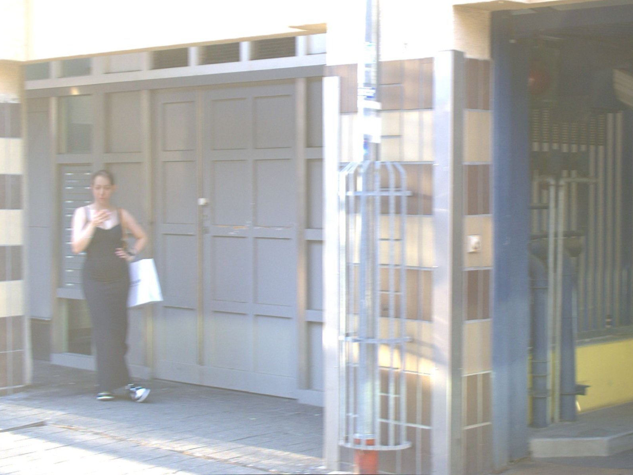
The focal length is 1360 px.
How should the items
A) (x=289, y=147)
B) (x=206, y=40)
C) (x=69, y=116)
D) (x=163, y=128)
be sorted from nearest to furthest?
(x=206, y=40) → (x=289, y=147) → (x=163, y=128) → (x=69, y=116)

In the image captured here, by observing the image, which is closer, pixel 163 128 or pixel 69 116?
pixel 163 128

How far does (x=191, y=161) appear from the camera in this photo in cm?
987

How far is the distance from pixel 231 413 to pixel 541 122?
292cm

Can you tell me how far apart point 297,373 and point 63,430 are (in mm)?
1681

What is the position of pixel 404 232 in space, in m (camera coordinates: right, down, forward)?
(0.43, -0.02, 6.56)

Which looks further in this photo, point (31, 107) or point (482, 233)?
point (31, 107)

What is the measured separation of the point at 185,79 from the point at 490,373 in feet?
13.4

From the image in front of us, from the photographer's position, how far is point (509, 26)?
6568mm

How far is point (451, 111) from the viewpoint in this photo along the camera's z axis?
6398 millimetres

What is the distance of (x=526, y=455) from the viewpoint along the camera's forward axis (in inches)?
270

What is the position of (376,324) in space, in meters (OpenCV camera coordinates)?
(0.29, 0.41, 6.50)

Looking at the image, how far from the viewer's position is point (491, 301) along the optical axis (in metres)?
6.55

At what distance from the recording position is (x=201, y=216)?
986 cm

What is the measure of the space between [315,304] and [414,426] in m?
2.49

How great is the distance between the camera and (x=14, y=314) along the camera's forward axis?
9.37 meters

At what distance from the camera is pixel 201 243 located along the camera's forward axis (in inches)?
386

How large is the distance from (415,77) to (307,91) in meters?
2.56

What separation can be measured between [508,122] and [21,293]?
163 inches

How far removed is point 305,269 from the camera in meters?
9.09

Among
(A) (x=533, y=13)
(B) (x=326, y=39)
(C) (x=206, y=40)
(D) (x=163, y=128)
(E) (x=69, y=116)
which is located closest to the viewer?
(A) (x=533, y=13)

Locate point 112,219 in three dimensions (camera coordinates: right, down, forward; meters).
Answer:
(-1.36, -0.12, 8.99)
